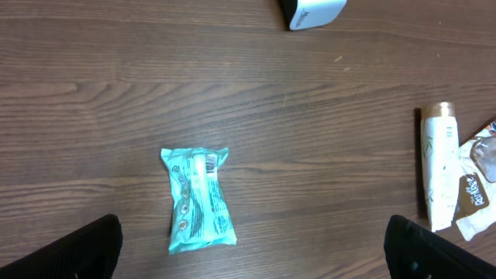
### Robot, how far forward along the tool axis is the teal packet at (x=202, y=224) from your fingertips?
The teal packet at (x=202, y=224) is 16 cm ahead.

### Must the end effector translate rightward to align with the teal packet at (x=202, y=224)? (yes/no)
No.

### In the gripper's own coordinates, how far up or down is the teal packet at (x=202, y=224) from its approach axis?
You'd move 15 cm down.

